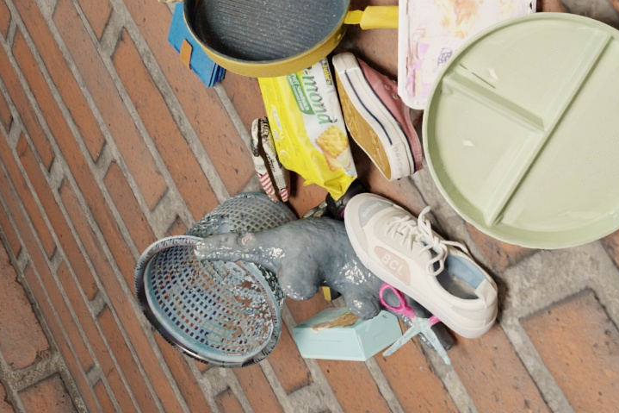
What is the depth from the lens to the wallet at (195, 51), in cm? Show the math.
Edges: (175, 6), (222, 80)
Physical size parallel to the image plane ≈ 14.2 cm
Size in the image = √((222 - 175)² + (80 - 6)²) = 88 px
Focal length ≈ 790 px
Distance from the camera = focal length × physical size / size in the image = 790 × 14.2 / 88 = 127.5 cm
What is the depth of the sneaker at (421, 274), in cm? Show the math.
Edges: (347, 203), (498, 310)
Physical size parallel to the image plane ≈ 22.6 cm
Size in the image = √((498 - 347)² + (310 - 203)²) = 185 px
Distance from the camera = focal length × physical size / size in the image = 790 × 22.6 / 185 = 96.5 cm
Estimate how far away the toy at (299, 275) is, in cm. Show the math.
Edges: (194, 249), (380, 301)
Physical size parallel to the image plane ≈ 25.4 cm
Size in the image = √((380 - 194)² + (301 - 249)²) = 193 px
Distance from the camera = focal length × physical size / size in the image = 790 × 25.4 / 193 = 104.0 cm
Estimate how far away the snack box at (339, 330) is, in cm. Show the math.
Edges: (292, 329), (401, 336)
Physical size parallel to the image plane ≈ 16.0 cm
Size in the image = √((401 - 292)² + (336 - 329)²) = 109 px
Distance from the camera = focal length × physical size / size in the image = 790 × 16.0 / 109 = 116.0 cm
